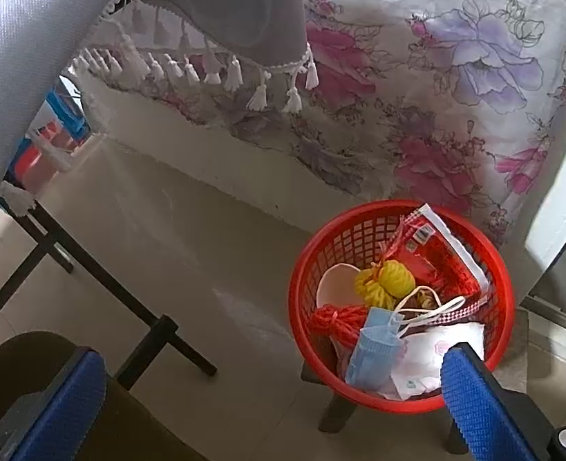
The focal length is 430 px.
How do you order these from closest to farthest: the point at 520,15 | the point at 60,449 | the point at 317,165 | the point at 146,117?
the point at 60,449 < the point at 520,15 < the point at 317,165 < the point at 146,117

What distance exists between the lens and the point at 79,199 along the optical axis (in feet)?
3.649

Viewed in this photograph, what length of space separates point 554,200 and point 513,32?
0.899 feet

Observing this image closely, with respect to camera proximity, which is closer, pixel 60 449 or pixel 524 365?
pixel 60 449

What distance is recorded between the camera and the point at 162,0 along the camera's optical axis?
0.286m

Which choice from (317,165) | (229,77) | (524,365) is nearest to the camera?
(229,77)

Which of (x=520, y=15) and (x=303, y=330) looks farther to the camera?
(x=303, y=330)

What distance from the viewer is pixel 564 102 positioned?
0.296 meters

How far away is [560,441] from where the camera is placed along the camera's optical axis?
62mm

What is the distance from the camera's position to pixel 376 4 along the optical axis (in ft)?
1.114

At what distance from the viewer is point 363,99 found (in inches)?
17.54

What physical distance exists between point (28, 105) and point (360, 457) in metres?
0.718

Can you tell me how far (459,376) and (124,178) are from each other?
115.0cm

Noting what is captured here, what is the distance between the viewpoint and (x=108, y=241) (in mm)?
1011

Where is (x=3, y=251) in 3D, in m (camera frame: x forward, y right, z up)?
(1.038, -0.804, -0.060)

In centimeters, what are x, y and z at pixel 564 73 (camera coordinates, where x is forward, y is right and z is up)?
(26.5, 22.1, 12.3)

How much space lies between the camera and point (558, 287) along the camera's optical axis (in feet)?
1.982

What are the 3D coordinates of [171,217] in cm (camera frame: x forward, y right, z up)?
(102.3, -27.2, 3.3)

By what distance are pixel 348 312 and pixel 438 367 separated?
9.7 cm

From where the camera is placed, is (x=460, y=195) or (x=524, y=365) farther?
(x=524, y=365)

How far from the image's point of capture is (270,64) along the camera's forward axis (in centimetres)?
30.3

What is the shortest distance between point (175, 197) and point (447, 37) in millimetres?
849

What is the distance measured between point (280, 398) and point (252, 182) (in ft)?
1.475
